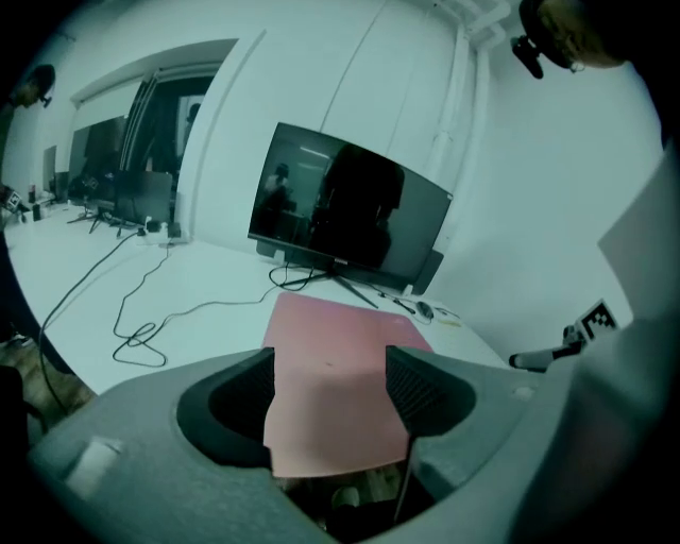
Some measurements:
distance from the point at (418, 198) to the point at (432, 163) (centimeters) ... 31.4
distance from the point at (412, 141) to the point at (295, 209) (centimeters) ... 66.1
distance from the point at (388, 231) to the point at (218, 341) (centimeters) ... 53.1
lens-to-point at (218, 341) distance (centimeters) ... 23.1
